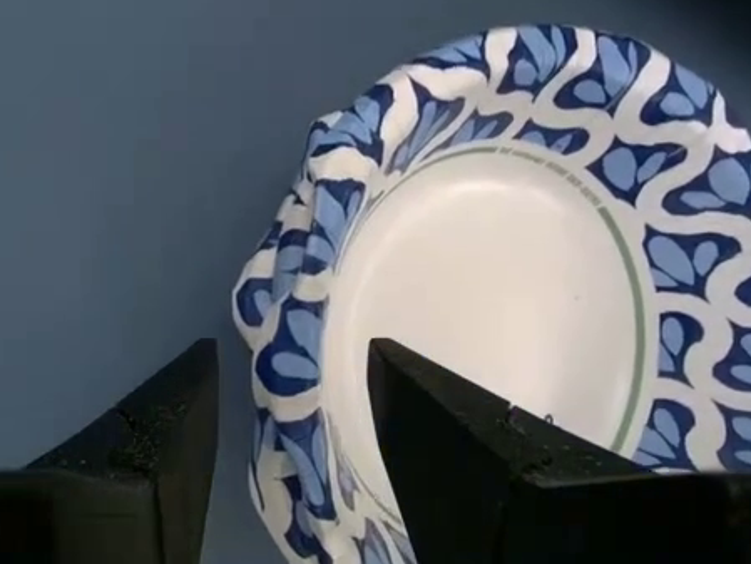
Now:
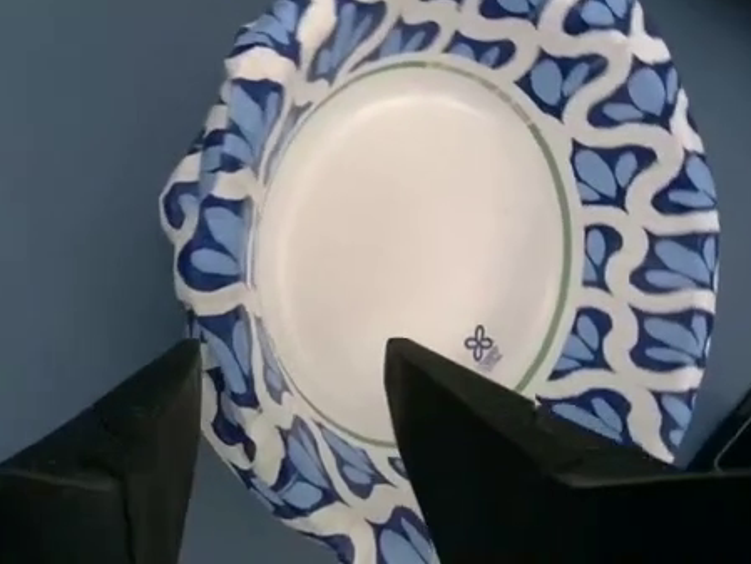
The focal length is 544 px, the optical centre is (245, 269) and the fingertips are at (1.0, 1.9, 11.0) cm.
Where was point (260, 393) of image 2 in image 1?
[336, 501]
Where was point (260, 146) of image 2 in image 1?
[340, 243]
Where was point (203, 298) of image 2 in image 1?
[283, 403]
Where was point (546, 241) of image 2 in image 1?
[618, 328]
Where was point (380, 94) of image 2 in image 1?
[449, 179]
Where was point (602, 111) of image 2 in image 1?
[680, 198]
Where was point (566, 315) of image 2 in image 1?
[641, 406]
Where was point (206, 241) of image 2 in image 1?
[287, 345]
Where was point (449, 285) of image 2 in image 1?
[516, 371]
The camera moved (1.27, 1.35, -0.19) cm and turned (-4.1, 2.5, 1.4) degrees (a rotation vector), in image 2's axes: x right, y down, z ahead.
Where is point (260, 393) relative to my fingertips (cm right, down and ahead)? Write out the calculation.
In image 1: (336, 501)
Lens distortion: small
Corrected for the turn = (336, 501) rotated by (4.1, -2.5, -1.4) degrees = (315, 453)
Shift in y = 453 - 393 = 60 px
Pixels from centre = 453 - 269 = 184 px
Depth = (focal length × move down - pixels from centre × move ahead) / shift = (544 × 1.35 - 184 × (-0.19)) / 60 = (734.4 - (-34.96)) / 60 = 769.36 / 60 = 12.8 cm
Right of the camera = (x - centre x) × depth / focal length = (260 - 245) × 12.8 / 544 = 0.4 cm
Down from the camera = (y - centre y) × depth / focal length = (393 - 269) × 12.8 / 544 = 2.9 cm
Offset = (right, down, depth) - fingertips = (0.4, 2.9, 12.8) - (1.0, 1.9, 11.0) = (-0.6, 1.0, 1.8) cm
Between the fingers? maybe
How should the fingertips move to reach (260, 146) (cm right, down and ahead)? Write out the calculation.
In image 1: (340, 243)
Lens distortion: small
Corrected for the turn = (340, 243) rotated by (4.1, -2.5, -1.4) degrees = (315, 202)
Shift in y = 202 - 146 = 56 px
Pixels from centre = 202 - 269 = -67 px
Depth = (focal length × move down - pixels from centre × move ahead) / shift = (544 × 1.35 - (-67) × (-0.19)) / 56 = (734.4 - 12.73) / 56 = 721.67 / 56 = 12.9 cm
Right of the camera = (x - centre x) × depth / focal length = (260 - 245) × 12.9 / 544 = 0.4 cm
Down from the camera = (y - centre y) × depth / focal length = (146 - 269) × 12.9 / 544 = -2.9 cm
Offset = (right, down, depth) - fingertips = (0.4, -2.9, 12.9) - (1.0, 1.9, 11.0) = (-0.6, -4.8, 1.9) cm
Between the fingers? no
